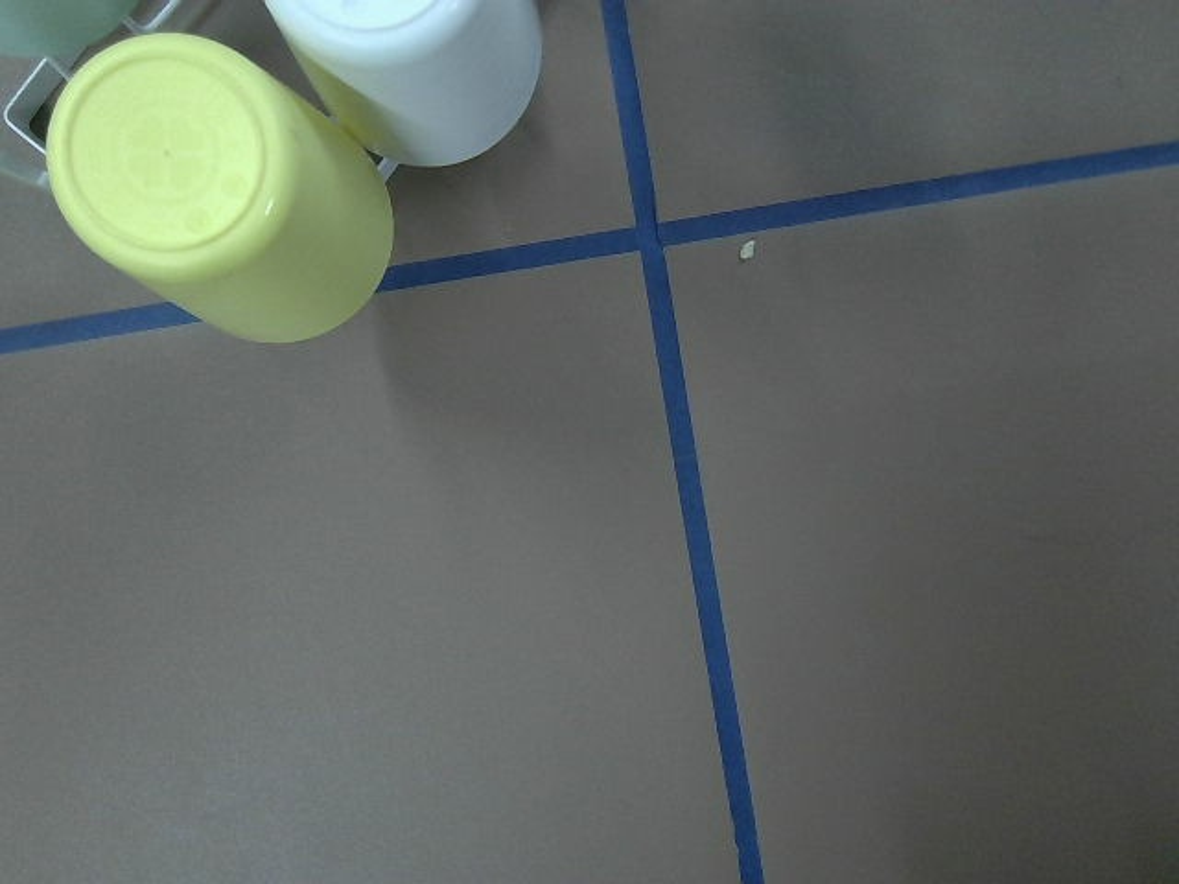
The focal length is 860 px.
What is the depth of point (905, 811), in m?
0.371
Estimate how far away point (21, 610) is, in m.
0.357
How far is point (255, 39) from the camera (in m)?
0.346
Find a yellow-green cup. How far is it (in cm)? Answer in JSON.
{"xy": [203, 179], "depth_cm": 19.6}
